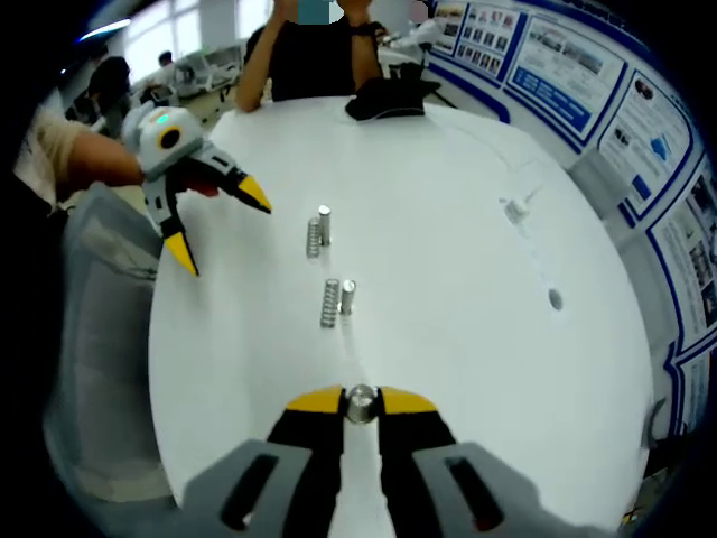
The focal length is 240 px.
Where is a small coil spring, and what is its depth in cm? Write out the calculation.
Pixel: (329, 307)
Edge pixels: (327, 328), (333, 279)
Size in the image = sqrt((333 - 327)^2 + (328 - 279)^2) = 49 px
True size ≈ 5.3 cm
Distance from the camera = focal length * true size / size in the image = 240 * 5.3 / 49 = 26.0 cm
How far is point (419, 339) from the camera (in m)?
0.242
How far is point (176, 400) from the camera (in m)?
0.171
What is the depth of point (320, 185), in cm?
33.6
